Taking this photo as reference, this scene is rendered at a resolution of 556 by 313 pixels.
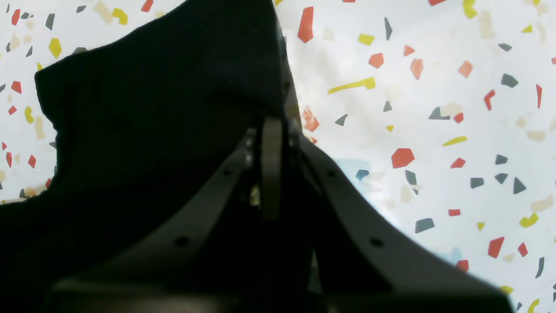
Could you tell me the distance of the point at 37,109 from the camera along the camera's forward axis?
17.8cm

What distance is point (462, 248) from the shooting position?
15.2cm

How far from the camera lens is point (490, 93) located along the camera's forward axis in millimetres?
142

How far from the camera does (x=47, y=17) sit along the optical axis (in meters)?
0.170

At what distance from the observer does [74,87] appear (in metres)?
0.155

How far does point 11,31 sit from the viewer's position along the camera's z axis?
0.175 m

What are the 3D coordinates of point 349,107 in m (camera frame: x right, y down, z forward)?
(0.045, -0.032, 0.152)

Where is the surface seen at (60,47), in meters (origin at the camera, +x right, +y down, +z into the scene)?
(-0.158, -0.080, 0.171)

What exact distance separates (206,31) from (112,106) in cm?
7.8

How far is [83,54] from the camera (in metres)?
0.159

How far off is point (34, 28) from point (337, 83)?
0.736 ft

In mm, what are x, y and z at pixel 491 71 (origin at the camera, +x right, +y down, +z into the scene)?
(128, -51, 141)

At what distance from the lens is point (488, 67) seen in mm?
141

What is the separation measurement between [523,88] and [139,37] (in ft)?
0.778

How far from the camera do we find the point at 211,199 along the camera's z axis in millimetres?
73

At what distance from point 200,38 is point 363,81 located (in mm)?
103

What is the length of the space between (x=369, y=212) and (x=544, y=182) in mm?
156

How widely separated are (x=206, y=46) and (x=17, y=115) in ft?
0.546
